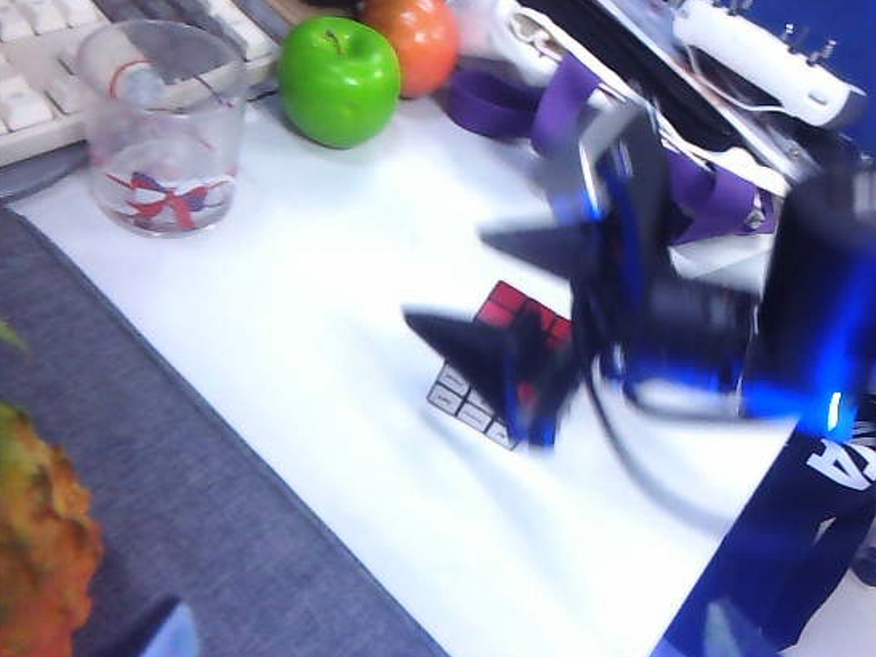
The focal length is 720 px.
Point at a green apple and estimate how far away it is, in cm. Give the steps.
Location: (337, 66)
Endpoints: (340, 18), (340, 146)
Size in pixels = 146 - 18 = 128 px
Physical size ≈ 8.1 cm
Depth = focal length × physical size / size in pixels = 720 × 8.1 / 128 = 45.6 cm
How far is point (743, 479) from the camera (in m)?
0.453
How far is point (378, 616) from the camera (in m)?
0.309
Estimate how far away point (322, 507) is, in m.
0.350
